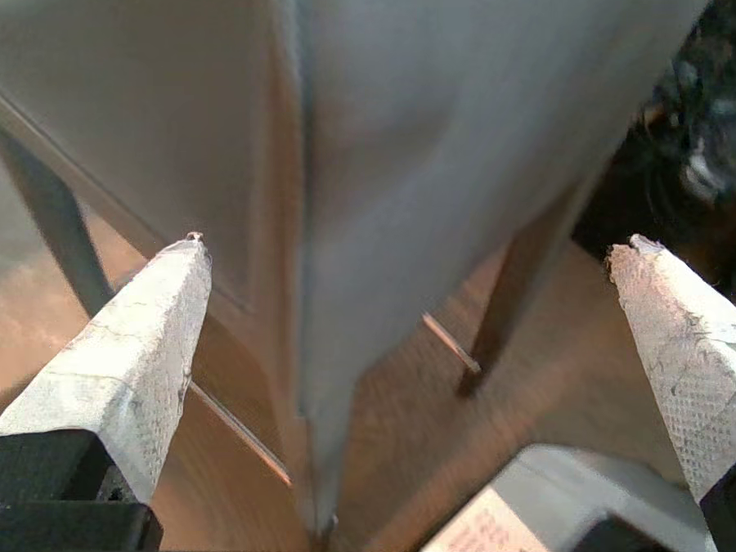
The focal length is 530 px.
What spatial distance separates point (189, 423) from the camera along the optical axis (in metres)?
0.807

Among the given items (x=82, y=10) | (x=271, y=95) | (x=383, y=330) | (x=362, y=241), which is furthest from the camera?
(x=82, y=10)

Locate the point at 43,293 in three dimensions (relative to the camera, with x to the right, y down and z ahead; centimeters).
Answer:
(-55.5, 2.9, 89.9)

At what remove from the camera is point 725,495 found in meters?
0.087

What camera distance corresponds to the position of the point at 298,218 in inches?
6.73

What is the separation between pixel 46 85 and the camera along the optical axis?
374 millimetres

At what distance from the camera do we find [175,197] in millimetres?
323

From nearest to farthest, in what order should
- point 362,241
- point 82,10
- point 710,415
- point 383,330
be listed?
point 710,415, point 362,241, point 383,330, point 82,10

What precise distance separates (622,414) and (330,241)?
0.888 metres

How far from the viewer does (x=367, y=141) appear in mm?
168

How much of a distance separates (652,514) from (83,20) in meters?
0.700

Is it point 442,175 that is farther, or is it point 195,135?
point 195,135

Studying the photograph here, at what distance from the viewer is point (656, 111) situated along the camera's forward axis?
880 millimetres

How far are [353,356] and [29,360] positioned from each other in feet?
2.494

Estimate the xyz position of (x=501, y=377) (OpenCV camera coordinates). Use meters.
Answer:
(0.235, 0.178, 0.927)

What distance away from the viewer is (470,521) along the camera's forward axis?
0.517 meters

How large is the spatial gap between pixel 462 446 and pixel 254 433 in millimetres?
328

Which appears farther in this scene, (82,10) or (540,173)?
(82,10)

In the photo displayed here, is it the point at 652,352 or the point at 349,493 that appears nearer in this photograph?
the point at 652,352

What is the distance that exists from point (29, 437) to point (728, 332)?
11.7 cm

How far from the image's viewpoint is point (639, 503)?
54.5 cm

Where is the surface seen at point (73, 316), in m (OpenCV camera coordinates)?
(-0.494, 0.069, 0.881)

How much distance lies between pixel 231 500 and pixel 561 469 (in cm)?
45.8
